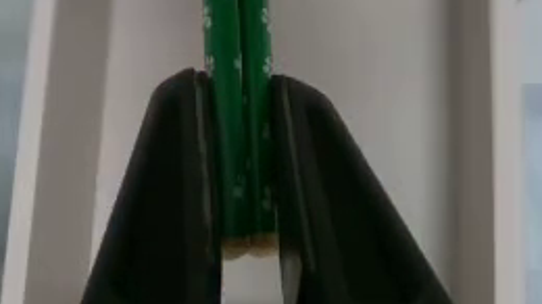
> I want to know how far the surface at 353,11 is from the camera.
24.6 inches
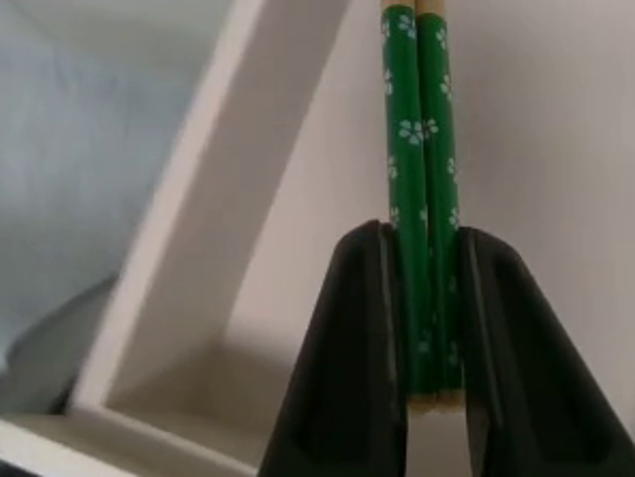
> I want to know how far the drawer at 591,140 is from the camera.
19.8 inches
